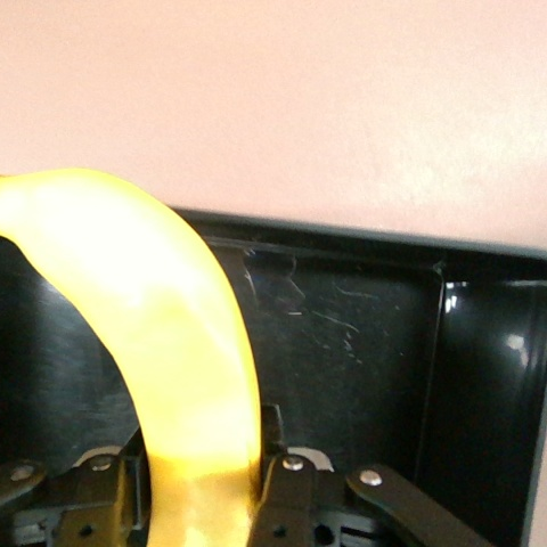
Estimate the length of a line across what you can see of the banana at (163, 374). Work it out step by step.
True size ~ 10.2 cm
Edges: (34, 174), (250, 507)
Size in the image = sqrt((250 - 34)**2 + (507 - 174)**2) = 397 px
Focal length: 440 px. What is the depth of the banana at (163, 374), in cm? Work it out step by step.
Distance = focal length * true size / size in the image = 440 * 10.2 / 397 = 11.3 cm
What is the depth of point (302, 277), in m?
0.283
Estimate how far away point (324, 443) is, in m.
0.287
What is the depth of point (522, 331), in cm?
20.8
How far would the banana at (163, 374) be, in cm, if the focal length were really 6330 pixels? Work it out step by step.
Distance = focal length * true size / size in the image = 6330 * 10.2 / 397 = 162.6 cm
